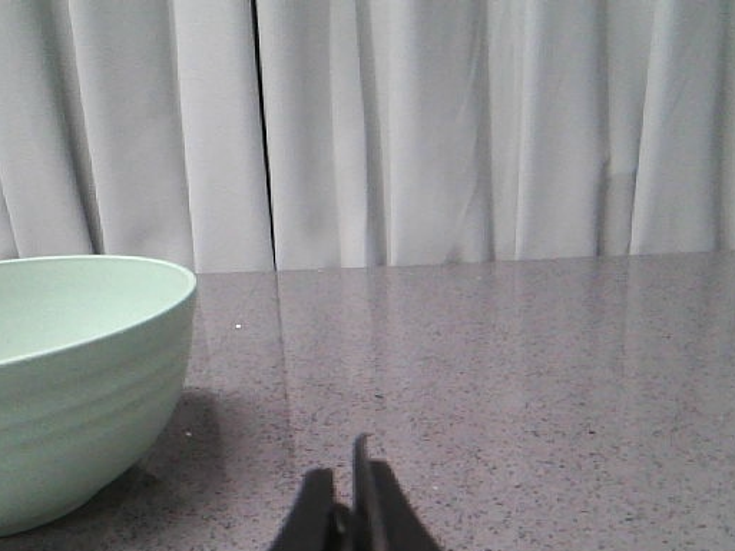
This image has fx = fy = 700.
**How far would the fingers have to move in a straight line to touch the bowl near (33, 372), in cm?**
17.6 cm

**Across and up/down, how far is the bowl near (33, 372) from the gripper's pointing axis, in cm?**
11.2 cm to the left, 3.3 cm down

